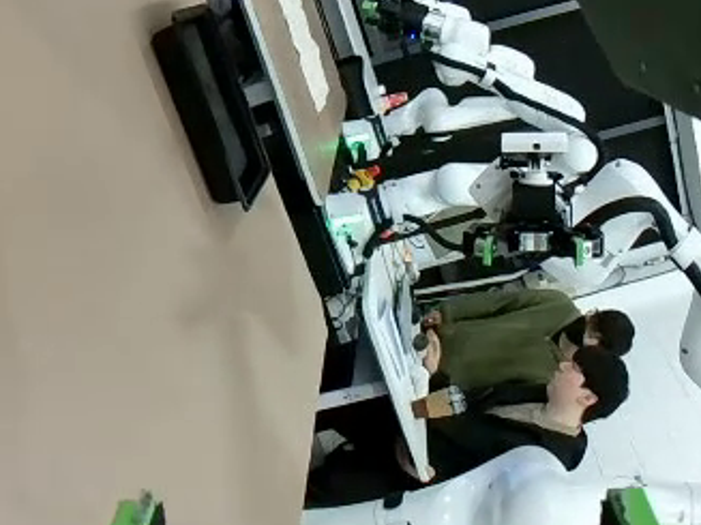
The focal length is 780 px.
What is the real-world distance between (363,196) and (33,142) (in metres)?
1.716

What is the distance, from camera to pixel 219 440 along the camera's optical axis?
1.812 ft

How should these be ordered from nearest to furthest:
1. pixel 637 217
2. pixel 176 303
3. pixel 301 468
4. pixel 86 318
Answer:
1. pixel 86 318
2. pixel 176 303
3. pixel 301 468
4. pixel 637 217

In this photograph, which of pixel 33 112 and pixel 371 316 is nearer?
pixel 33 112

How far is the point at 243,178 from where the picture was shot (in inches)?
29.73

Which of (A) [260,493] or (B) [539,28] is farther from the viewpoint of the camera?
(B) [539,28]

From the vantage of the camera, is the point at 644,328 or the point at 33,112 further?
the point at 644,328

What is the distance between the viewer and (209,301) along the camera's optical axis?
2.009 ft

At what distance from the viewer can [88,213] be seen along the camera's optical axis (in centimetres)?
45.6

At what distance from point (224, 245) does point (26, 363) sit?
34.8 centimetres

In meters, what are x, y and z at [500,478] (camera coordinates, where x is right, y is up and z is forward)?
(0.185, -0.268, 0.923)

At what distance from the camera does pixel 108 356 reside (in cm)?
43.2

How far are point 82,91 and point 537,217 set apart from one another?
0.543 meters

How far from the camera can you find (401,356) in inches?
92.07

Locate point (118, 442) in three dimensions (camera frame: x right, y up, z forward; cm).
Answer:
(-13.0, -10.0, 41.4)

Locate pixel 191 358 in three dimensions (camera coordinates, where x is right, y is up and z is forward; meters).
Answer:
(-0.115, -0.069, 0.550)

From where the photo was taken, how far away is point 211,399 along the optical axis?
56.3 cm

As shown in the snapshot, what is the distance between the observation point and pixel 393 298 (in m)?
2.457

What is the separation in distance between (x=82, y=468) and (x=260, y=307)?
375 mm

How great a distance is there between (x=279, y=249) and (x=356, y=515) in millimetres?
350

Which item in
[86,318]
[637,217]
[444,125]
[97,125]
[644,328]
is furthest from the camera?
[644,328]

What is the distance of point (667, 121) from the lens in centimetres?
467.1

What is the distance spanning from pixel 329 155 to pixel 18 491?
1.860 m
